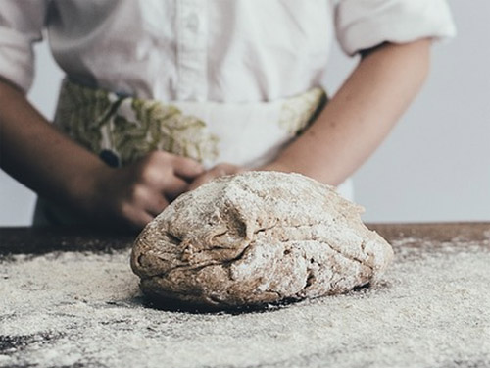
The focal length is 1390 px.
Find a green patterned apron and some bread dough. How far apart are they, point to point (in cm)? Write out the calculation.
Green patterned apron: at (175, 131), depth ~ 164.4 cm
Bread dough: at (257, 243), depth ~ 123.9 cm
Gap across the image ~ 14.9 cm
Depth gap = 164.4 - 123.9 = 40.5 cm
Straight-line distance = sqrt(gap across the image**2 + depth gap**2) = sqrt(14.9**2 + 40.5**2) = 43.2 cm
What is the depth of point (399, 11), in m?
1.707
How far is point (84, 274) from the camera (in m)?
1.375
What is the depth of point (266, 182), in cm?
129.2
